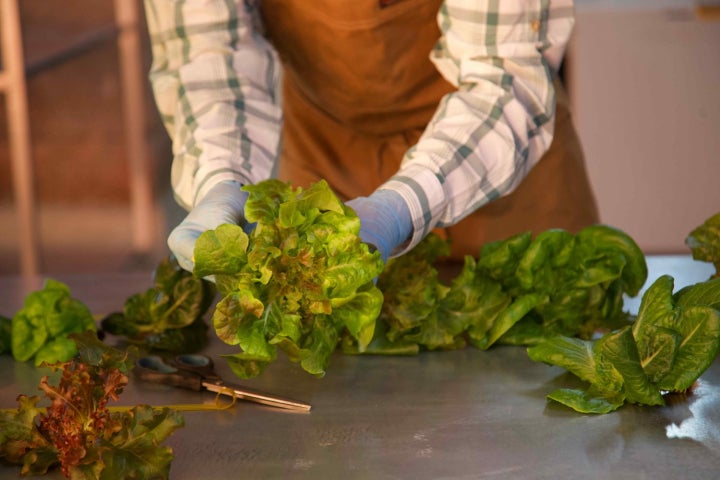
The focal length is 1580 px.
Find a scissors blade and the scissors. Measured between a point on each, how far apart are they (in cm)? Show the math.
Scissors blade: at (258, 396), depth ≈ 154.7 cm
Scissors: at (205, 379), depth ≈ 159.6 cm
Offset in the image plane ≈ 5.8 cm
Depth offset = 159.6 - 154.7 = 4.9 cm
Straight-line distance = √(offset in the image plane² + depth offset²) = √(5.8² + 4.9²) = 7.6 cm
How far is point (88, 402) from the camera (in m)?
1.376
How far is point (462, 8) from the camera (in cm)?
187.1
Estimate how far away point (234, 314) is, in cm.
146.5
